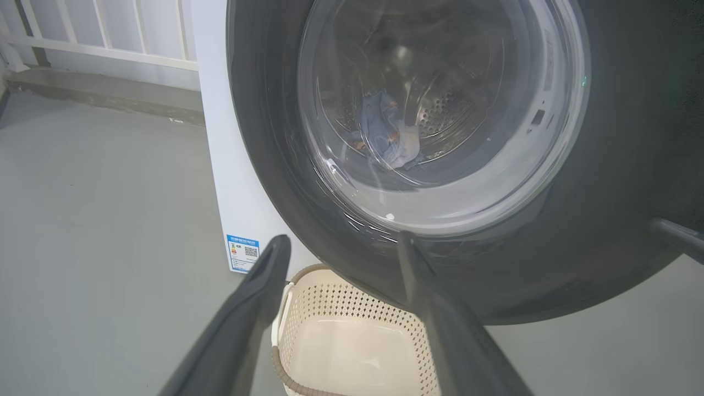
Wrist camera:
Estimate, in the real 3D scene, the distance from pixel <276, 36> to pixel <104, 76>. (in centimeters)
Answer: approx. 120.6 centimetres
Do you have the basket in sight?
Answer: yes
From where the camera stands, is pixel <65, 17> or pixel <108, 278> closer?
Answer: pixel <108, 278>
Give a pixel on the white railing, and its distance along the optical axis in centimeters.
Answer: <83, 48>, 94.9 centimetres
